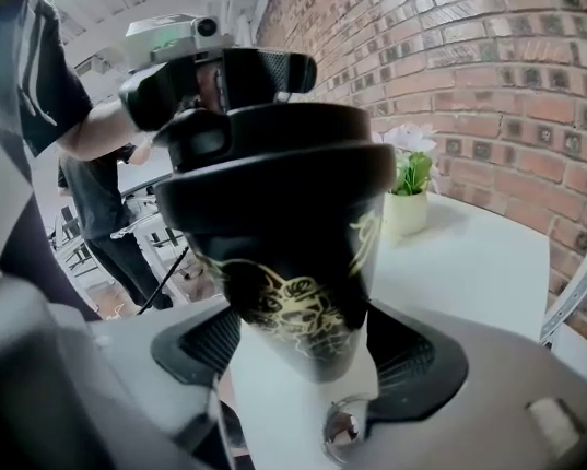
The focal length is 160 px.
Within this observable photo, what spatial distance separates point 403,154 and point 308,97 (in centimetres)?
100.6

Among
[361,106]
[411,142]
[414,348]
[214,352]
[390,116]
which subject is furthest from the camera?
[361,106]

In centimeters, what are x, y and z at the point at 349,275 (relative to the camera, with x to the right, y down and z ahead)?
(2.0, 1.5, 5.6)

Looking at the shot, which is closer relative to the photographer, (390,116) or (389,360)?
(389,360)

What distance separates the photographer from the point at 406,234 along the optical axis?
280 millimetres

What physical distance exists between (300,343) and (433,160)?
0.978 feet

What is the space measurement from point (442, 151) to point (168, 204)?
585 millimetres

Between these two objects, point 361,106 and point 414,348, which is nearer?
point 414,348

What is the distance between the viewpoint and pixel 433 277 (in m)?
0.190

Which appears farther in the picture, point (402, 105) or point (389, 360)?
point (402, 105)

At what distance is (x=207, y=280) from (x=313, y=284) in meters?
1.783

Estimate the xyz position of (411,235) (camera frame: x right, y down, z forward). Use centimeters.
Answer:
(22.8, 0.5, 27.6)

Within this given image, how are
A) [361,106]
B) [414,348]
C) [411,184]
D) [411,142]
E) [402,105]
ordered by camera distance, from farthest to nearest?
1. [361,106]
2. [402,105]
3. [411,184]
4. [411,142]
5. [414,348]

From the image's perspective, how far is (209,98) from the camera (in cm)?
11.9

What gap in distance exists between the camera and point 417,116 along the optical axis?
0.349 meters

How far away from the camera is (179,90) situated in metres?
0.093

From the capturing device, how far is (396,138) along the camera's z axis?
198mm

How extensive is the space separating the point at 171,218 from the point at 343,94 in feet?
2.888

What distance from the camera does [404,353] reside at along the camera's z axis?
6.4 cm

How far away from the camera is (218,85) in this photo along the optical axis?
115mm

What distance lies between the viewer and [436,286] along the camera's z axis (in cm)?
17.6

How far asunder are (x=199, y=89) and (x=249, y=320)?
0.185 m

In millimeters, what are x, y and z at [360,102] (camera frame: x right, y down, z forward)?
(272, -546, 524)
